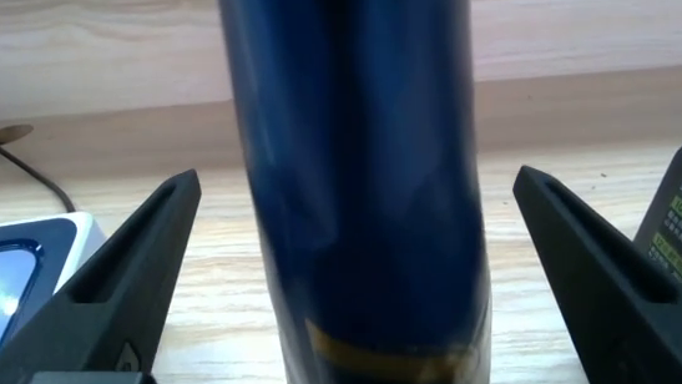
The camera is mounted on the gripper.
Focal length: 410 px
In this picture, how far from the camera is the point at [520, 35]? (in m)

I'd estimate 0.383 metres.

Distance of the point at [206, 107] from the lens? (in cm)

40.3 centimetres or so.

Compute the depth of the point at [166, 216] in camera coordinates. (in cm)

It's 9.6 centimetres away.

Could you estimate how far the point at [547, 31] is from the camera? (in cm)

Roughly 38.2 centimetres from the viewpoint.

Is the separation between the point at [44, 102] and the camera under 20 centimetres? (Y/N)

N

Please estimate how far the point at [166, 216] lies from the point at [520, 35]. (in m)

Roughly 0.385 metres in a straight line.

